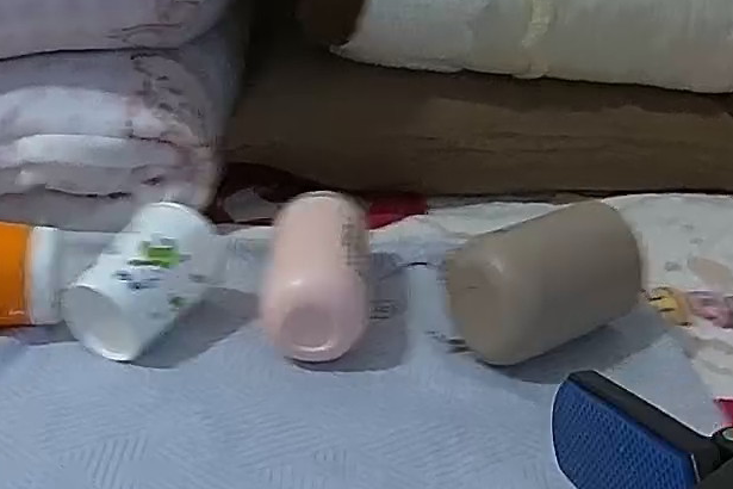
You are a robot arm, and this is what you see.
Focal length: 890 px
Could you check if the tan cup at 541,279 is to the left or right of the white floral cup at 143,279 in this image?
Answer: right
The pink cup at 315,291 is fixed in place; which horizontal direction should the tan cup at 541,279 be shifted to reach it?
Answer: left
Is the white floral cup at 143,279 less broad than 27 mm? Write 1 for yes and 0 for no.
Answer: 0
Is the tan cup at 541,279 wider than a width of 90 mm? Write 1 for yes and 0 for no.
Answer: 0
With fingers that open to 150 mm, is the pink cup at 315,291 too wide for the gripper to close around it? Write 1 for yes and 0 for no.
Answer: 0
